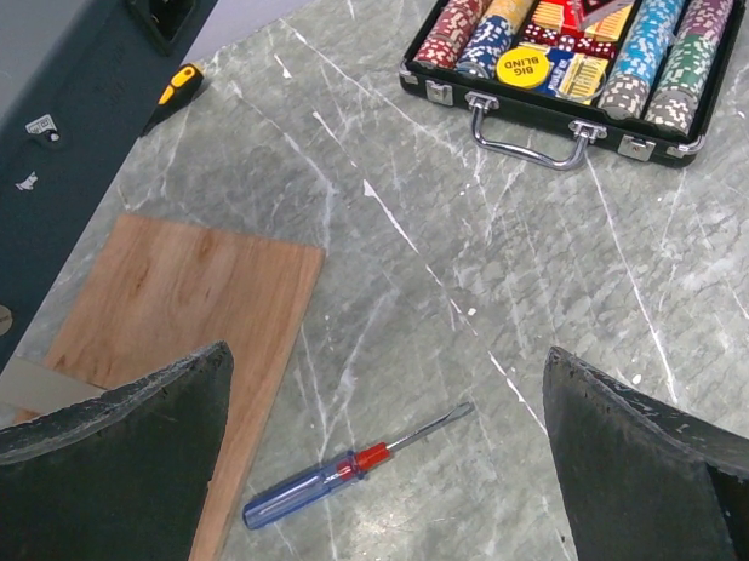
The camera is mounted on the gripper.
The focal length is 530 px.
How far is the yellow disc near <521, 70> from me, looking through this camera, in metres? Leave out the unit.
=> 0.503
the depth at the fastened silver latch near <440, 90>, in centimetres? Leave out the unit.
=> 51.7
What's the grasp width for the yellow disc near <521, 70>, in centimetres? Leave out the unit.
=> 4.9
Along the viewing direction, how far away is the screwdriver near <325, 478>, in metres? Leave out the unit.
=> 0.397
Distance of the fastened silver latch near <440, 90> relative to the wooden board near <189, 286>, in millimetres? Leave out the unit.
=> 307
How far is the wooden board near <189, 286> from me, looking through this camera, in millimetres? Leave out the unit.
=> 484
